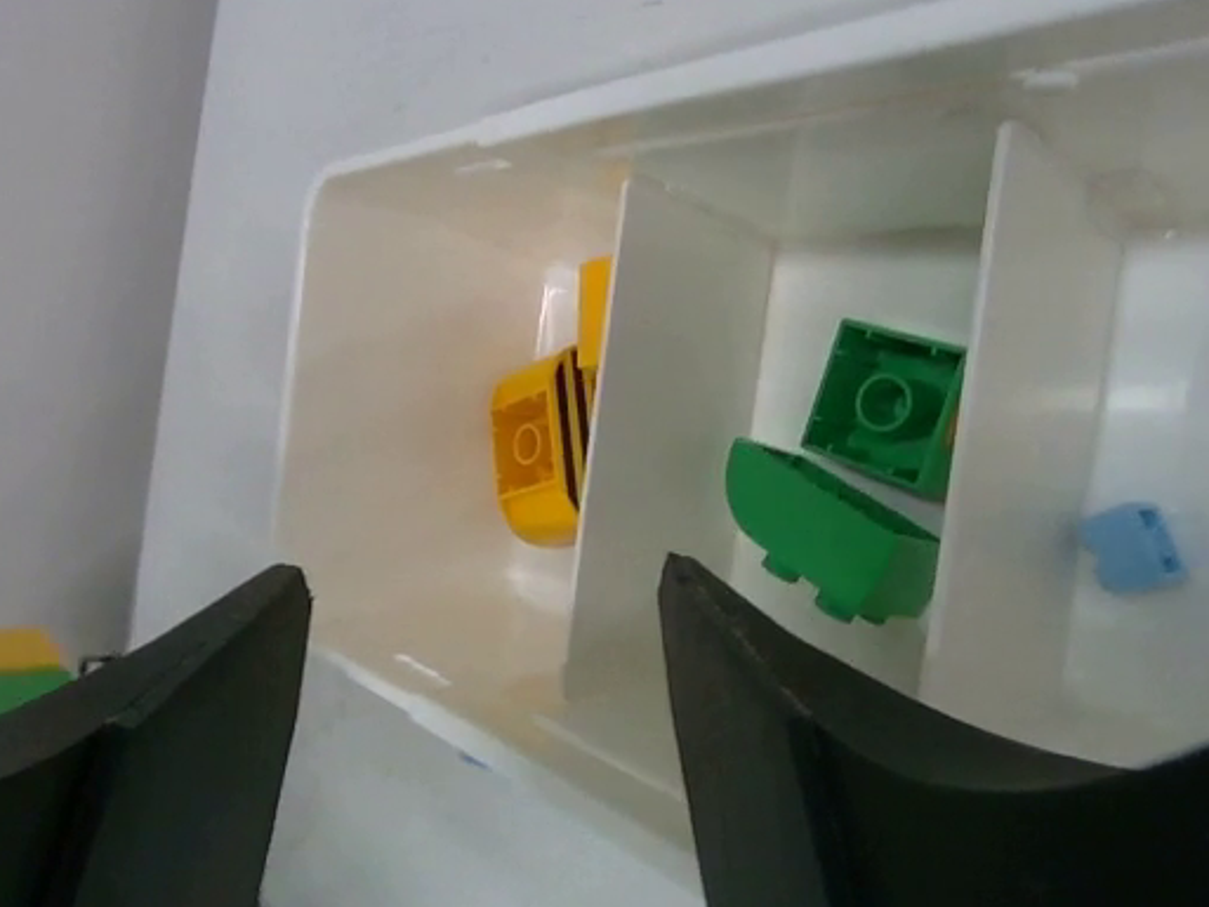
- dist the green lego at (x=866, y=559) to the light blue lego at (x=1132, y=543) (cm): 4.8
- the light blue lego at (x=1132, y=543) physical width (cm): 1.5
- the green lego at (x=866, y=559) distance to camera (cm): 19.4
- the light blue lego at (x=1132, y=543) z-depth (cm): 17.1
